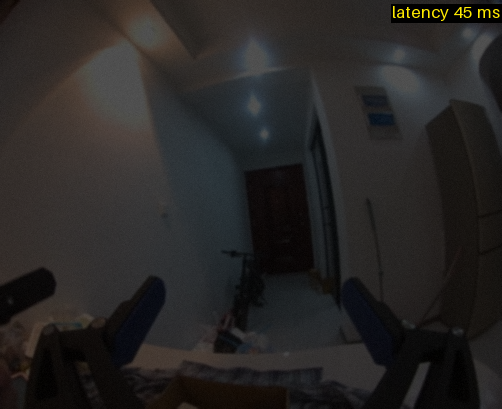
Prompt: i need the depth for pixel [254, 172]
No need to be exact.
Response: Pixel [254, 172] has a depth from the camera of 429 cm.

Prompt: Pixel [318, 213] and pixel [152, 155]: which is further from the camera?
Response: Ranking pixel [318, 213] and pixel [152, 155] by depth, the farther comes out as pixel [318, 213].

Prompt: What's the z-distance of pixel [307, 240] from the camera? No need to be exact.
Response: Along the camera's viewing axis, pixel [307, 240] is 399 cm out.

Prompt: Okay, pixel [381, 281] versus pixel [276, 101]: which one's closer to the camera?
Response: Looking at pixel [381, 281] and pixel [276, 101], what sits nearer the lens is pixel [381, 281].

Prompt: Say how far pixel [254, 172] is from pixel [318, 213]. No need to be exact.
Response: A string stretched from pixel [254, 172] to pixel [318, 213] would measure 165 cm.

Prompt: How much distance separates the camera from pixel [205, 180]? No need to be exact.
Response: The photo places pixel [205, 180] at a depth of 225 cm.

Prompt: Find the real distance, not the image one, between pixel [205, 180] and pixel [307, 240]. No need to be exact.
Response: As the crow flies, pixel [205, 180] to pixel [307, 240] is 255 cm.

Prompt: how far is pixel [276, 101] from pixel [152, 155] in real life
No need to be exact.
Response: The 3D distance between pixel [152, 155] and pixel [276, 101] comes to 154 cm.

